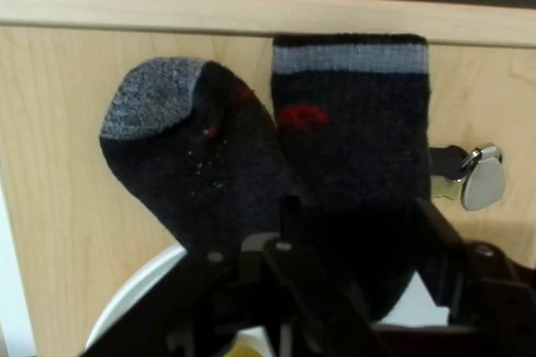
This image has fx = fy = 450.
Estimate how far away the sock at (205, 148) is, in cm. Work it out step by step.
Physical span ~ 7.2 cm
Endpoints: (146, 207), (257, 98)
Apparent span = sqrt((257 - 146)**2 + (207 - 98)**2) = 156 px
Depth = focal length * physical span / apparent span = 450 * 7.2 / 156 = 20.8 cm
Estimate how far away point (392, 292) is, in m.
0.19
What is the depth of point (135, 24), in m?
0.20
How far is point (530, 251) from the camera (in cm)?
31.9
